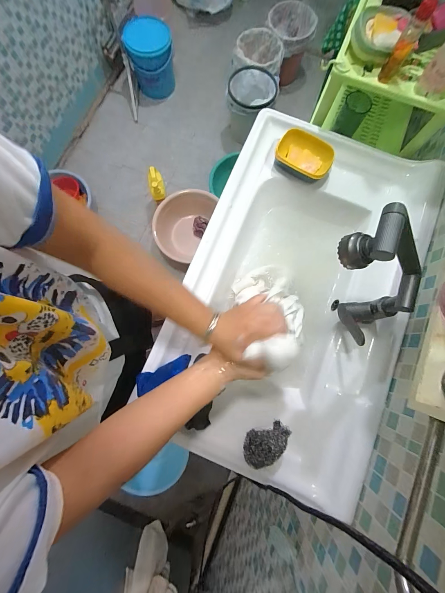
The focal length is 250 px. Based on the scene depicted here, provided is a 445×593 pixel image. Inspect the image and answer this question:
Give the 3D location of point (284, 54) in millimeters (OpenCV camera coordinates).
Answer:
(325, -1279, 1321)

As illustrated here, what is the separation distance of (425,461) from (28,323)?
0.450 meters

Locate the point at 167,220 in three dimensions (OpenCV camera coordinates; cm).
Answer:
(-31.6, -43.5, 142.6)

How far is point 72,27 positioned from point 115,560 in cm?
238.7

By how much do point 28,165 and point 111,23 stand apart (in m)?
1.842

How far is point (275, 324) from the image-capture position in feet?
1.134

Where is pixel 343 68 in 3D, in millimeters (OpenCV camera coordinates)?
(251, -473, 518)

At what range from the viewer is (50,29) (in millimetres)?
1152

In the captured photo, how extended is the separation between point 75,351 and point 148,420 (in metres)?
0.136

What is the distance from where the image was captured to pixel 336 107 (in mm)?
702

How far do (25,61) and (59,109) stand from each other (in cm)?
22.9

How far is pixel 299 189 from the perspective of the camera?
618mm

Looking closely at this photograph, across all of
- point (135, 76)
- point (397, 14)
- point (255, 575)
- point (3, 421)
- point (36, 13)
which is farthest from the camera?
point (135, 76)

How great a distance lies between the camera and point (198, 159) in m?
1.519

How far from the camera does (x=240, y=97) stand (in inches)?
52.18

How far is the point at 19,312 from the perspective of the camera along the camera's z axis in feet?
0.768

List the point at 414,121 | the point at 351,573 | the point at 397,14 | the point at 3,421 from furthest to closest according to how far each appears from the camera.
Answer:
the point at 414,121
the point at 397,14
the point at 351,573
the point at 3,421

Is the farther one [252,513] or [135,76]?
[135,76]

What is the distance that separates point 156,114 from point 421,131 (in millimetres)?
1529

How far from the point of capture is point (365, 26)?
52.3cm

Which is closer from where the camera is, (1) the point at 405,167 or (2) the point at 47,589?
(1) the point at 405,167

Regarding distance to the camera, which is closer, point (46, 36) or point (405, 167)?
point (405, 167)

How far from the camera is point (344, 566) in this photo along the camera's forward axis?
42.8 cm
